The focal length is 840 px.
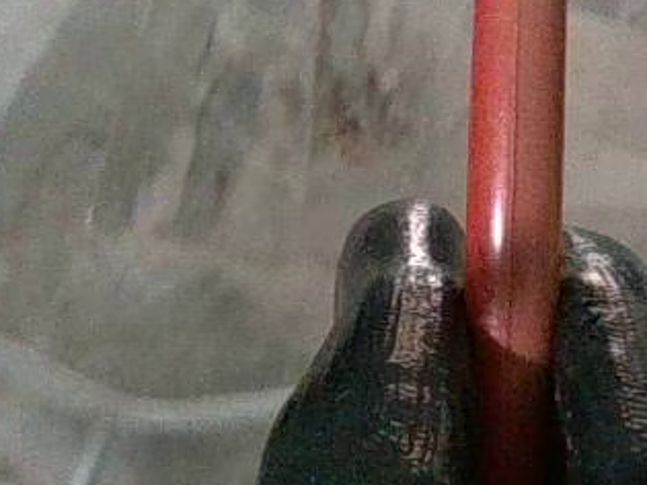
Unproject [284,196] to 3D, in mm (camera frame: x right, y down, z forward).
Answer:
(-46, -59, 1065)

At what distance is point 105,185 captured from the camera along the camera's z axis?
3.870 ft

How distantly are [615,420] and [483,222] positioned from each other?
0.076 ft

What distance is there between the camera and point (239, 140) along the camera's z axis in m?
1.152

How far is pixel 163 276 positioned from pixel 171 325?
7.6 cm

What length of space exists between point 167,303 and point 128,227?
0.149m

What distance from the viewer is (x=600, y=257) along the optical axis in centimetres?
7.7

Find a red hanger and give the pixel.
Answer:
(514, 19)

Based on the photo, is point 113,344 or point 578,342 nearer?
point 578,342

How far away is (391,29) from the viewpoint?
1.198 m

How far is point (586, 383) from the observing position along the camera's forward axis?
2.57 inches

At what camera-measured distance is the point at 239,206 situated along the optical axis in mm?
1077

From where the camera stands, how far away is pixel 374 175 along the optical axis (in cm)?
103.9

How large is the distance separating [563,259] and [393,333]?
0.066 ft

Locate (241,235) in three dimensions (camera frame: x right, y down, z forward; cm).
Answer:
(-9.7, -1.0, 104.7)

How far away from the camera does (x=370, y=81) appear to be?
1145mm
